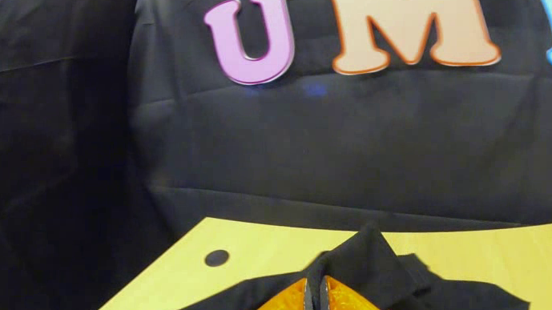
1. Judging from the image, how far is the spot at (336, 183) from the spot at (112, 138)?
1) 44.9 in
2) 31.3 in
2) 31.3 in
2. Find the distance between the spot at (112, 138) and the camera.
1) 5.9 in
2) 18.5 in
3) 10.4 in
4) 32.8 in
4) 32.8 in
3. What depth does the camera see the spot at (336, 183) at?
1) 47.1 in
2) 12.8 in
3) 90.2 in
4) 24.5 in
4) 24.5 in
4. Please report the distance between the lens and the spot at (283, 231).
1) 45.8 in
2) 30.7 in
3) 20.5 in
3) 20.5 in
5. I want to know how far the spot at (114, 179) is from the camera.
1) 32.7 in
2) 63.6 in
1) 32.7 in
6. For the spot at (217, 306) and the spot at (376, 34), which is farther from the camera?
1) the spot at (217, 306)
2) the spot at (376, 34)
2) the spot at (376, 34)
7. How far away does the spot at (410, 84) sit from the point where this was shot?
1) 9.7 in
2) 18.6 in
2) 18.6 in
